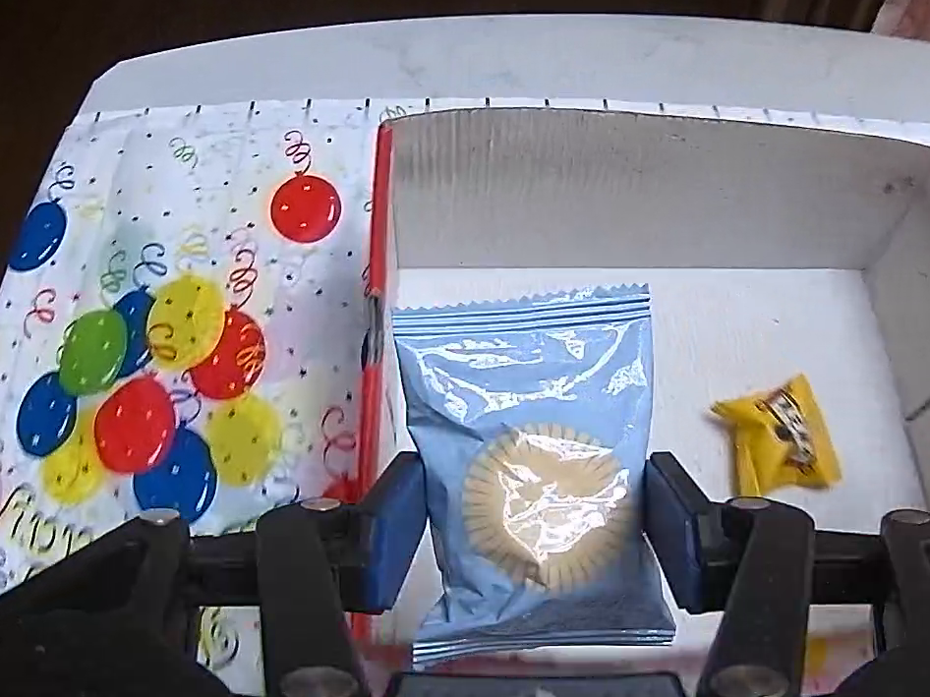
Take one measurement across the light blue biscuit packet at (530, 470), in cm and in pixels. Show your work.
Real span ≈ 7.4 cm
Edge pixels: (518, 300), (543, 644)
Span in pixels = √((543 − 518)² + (644 − 300)²) = 345 px
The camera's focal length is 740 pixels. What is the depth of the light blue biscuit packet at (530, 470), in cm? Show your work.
Distance = focal length × real span ÷ span in pixels = 740 × 7.4 ÷ 345 = 15.9 cm
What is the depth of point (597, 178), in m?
0.342
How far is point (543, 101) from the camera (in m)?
0.468
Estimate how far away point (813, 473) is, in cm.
33.2
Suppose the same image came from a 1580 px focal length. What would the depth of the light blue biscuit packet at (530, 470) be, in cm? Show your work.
Distance = focal length × real span ÷ span in pixels = 1580 × 7.4 ÷ 345 = 33.9 cm
